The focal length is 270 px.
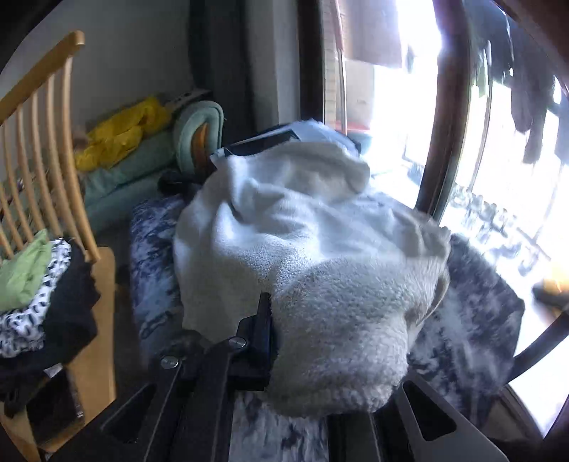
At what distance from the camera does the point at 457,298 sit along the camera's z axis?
364 millimetres

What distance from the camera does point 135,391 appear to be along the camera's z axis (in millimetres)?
50

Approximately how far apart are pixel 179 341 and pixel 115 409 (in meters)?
0.261

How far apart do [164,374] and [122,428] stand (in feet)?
0.072

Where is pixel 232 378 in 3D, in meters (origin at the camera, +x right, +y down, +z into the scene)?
(-0.015, 0.039, 0.064)

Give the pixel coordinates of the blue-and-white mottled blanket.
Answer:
(473,320)

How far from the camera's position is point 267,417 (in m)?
0.217

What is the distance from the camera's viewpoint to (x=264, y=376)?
6.5 centimetres

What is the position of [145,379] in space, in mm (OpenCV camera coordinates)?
(-40, 39, 55)

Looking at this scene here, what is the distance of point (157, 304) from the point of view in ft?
1.033

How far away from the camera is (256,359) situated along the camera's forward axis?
7.2 centimetres

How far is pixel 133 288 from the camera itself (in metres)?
0.345

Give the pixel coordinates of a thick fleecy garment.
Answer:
(302,249)

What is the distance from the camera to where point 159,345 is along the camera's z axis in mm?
270

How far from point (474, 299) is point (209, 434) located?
0.481 meters

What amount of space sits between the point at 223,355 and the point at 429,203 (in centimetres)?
55.6
